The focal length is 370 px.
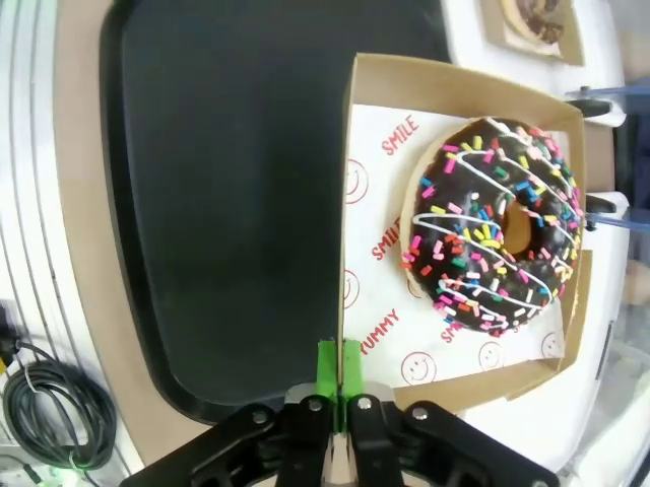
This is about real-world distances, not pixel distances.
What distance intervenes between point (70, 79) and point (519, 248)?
28.5 cm

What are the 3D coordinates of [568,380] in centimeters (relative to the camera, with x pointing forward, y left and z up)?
(30.9, -25.9, -13.1)

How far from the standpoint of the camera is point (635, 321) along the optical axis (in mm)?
318

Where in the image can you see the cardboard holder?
(350, 203)

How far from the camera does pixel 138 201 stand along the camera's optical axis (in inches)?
8.56

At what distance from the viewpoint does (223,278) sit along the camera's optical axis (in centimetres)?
23.6

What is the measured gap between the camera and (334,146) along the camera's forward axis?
0.233 m

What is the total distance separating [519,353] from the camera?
186 millimetres

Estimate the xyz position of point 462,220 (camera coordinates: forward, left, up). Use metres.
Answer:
(0.131, -0.053, 0.013)

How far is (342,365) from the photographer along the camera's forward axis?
0.401 feet

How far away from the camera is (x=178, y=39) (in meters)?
0.201

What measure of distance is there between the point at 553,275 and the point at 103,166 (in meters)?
0.264

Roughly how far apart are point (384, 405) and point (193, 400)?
0.192m

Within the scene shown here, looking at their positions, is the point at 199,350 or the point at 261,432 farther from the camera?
the point at 199,350

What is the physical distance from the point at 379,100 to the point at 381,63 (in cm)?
2.4

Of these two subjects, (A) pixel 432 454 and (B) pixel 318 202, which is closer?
(A) pixel 432 454

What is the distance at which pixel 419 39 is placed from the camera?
228 millimetres
